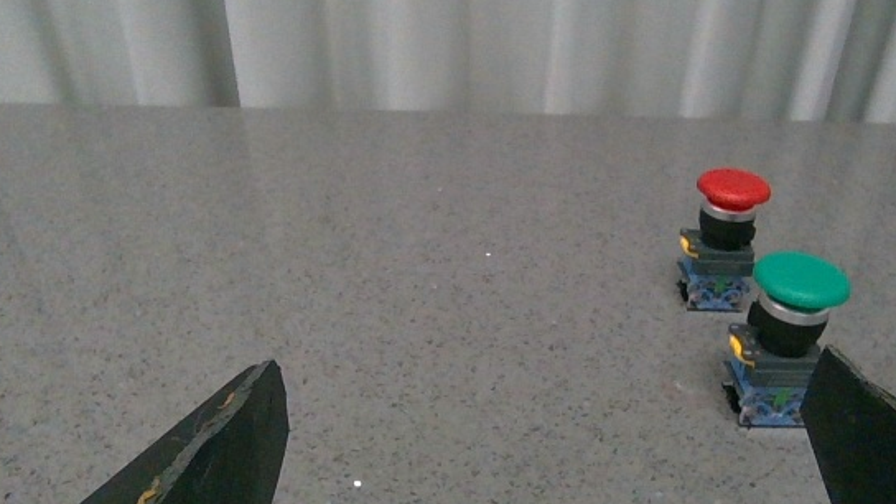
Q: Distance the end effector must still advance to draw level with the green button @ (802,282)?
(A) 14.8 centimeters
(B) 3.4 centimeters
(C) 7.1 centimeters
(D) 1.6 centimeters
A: (A)
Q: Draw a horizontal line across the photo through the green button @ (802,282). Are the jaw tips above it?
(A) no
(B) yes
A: (A)
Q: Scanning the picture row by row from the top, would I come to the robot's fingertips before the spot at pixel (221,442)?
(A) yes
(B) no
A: (A)
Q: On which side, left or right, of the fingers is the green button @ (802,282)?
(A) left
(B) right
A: (B)
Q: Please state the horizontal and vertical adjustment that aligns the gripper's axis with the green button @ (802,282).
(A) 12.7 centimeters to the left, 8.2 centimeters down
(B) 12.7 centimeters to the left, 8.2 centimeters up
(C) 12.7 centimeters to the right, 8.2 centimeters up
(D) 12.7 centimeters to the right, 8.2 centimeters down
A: (D)
